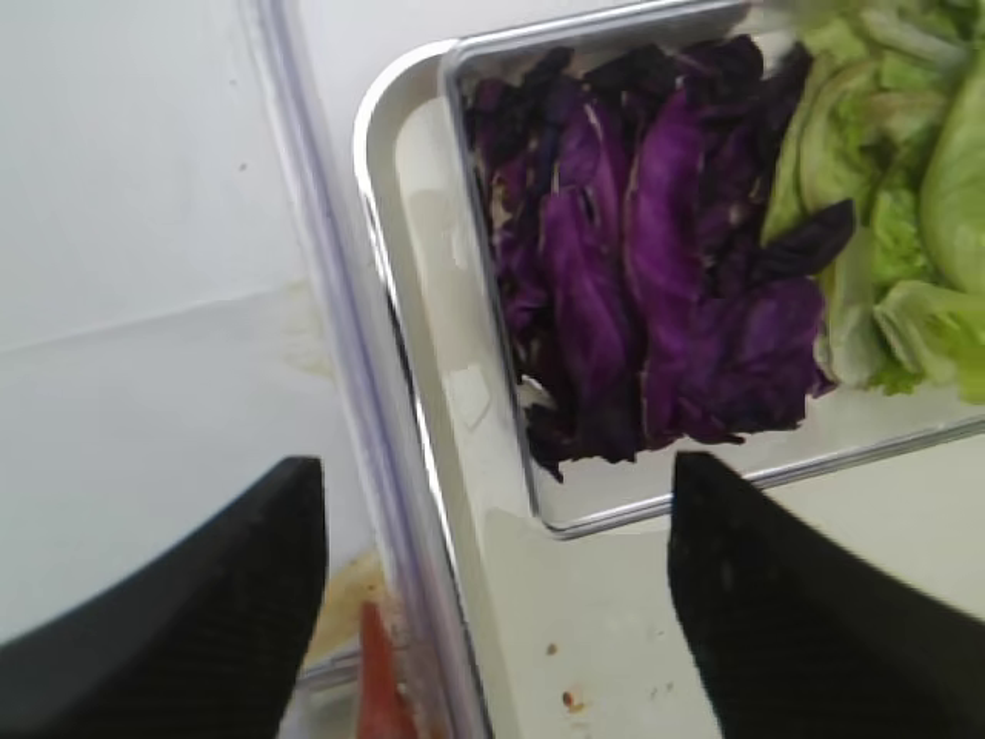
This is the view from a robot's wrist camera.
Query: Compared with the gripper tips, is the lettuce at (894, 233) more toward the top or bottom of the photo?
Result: Top.
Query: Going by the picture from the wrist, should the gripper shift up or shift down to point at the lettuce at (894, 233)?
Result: Up.
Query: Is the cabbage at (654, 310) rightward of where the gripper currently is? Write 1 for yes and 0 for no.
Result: 1
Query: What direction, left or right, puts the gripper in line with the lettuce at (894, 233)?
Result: Right.
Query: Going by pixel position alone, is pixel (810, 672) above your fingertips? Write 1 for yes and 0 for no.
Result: 0.
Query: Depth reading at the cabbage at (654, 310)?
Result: 21.4 centimetres.
